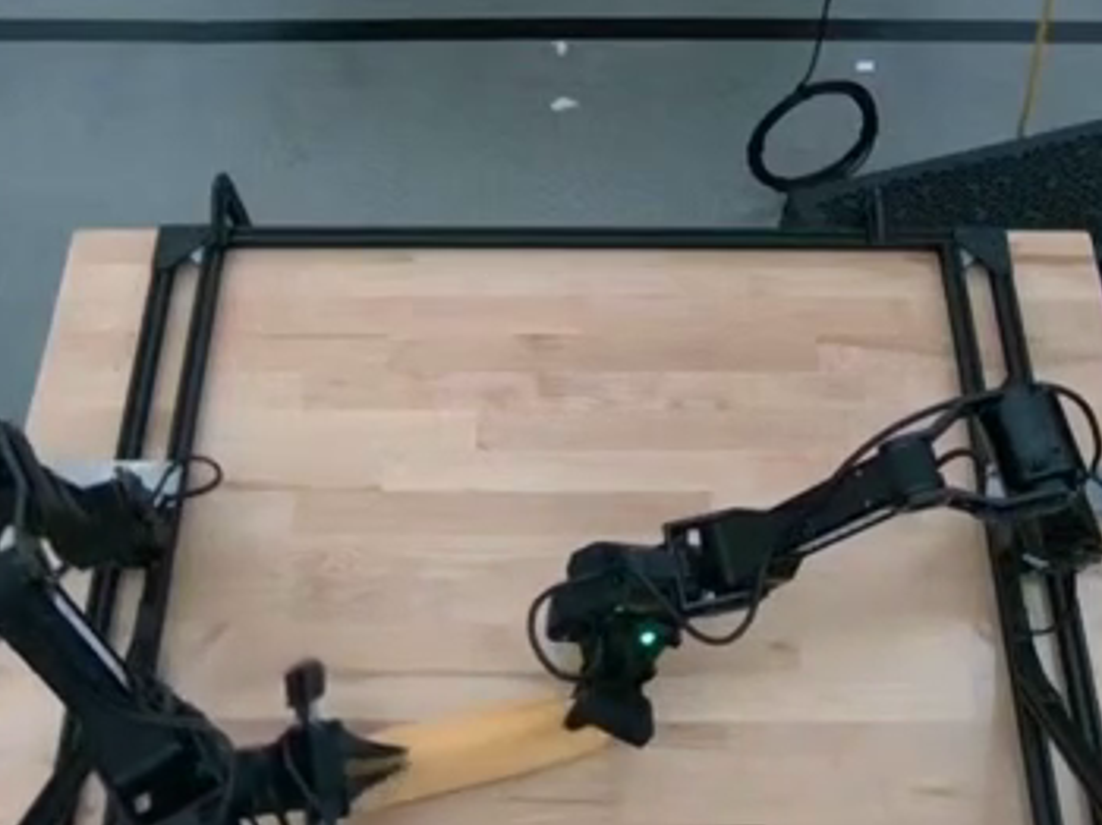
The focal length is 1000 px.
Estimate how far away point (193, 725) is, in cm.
75.2
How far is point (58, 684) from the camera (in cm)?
68.8
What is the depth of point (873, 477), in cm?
72.3
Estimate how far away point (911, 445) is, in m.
0.707
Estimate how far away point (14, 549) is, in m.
0.652
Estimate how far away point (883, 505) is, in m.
0.714
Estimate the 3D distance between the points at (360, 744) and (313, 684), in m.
0.071
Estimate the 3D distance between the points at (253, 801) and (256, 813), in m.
0.010
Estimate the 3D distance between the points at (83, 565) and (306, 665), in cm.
23.6
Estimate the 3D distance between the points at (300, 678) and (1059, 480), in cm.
61.7
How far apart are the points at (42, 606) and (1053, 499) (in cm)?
68.3
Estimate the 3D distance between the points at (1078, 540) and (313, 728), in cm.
67.1
